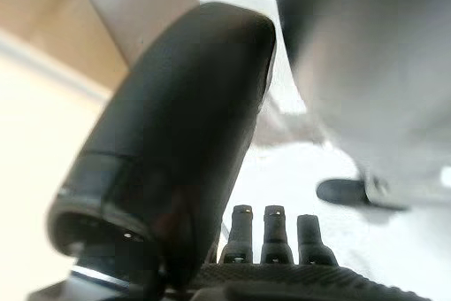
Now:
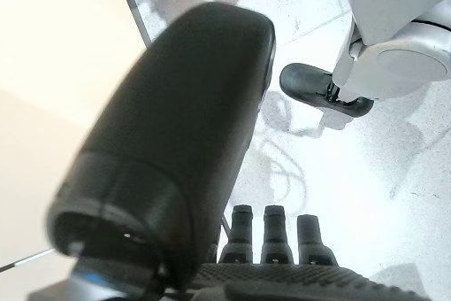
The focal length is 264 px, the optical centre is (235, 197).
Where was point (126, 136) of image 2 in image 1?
on the gripper
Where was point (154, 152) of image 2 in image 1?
on the gripper
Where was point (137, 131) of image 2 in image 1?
on the gripper
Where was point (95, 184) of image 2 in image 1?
on the gripper
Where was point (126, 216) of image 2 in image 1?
on the gripper
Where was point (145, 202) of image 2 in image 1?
on the gripper
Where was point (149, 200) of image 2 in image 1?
on the gripper
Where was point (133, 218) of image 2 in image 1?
on the gripper
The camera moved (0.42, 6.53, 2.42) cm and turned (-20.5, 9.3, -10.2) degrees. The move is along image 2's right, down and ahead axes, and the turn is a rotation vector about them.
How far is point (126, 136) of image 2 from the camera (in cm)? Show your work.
In image 1: it moves with the camera, so can't triangulate
Depth by eye: about 5.2 cm
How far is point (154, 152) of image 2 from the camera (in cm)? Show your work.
In image 1: it moves with the camera, so can't triangulate
Depth by eye: about 5.1 cm
